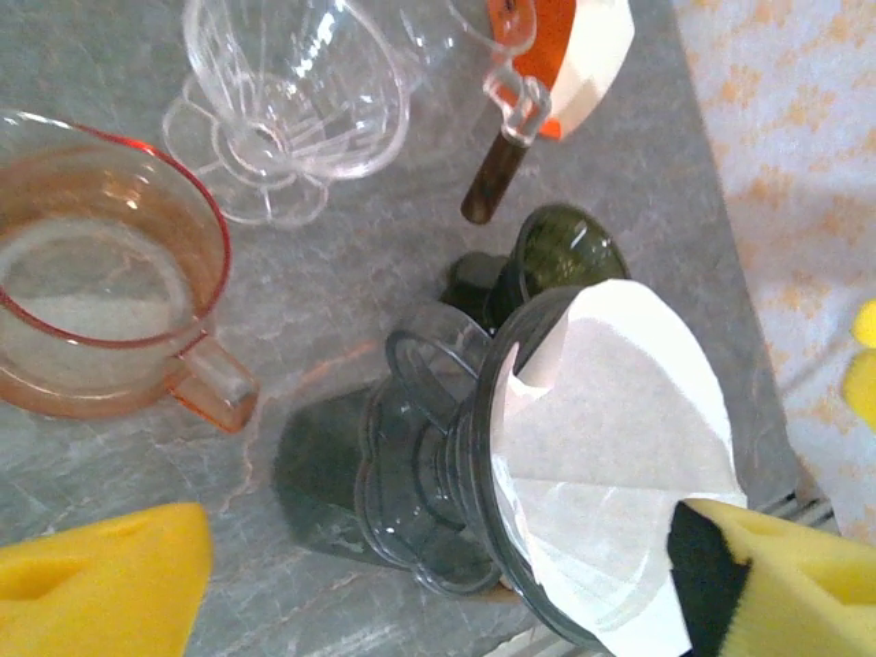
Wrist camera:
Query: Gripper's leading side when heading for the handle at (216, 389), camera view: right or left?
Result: Left
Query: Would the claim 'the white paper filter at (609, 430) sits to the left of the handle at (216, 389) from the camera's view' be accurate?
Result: No
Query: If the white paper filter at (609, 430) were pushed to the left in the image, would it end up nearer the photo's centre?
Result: Yes
